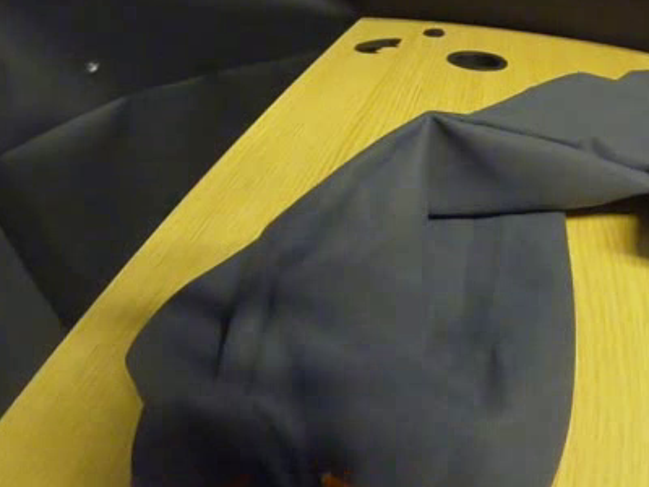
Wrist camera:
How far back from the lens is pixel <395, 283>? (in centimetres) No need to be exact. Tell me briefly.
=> 19 cm.
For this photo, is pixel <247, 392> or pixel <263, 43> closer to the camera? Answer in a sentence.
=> The nearer one is pixel <247, 392>.
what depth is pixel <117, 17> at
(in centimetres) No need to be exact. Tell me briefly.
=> Approximately 47 cm.
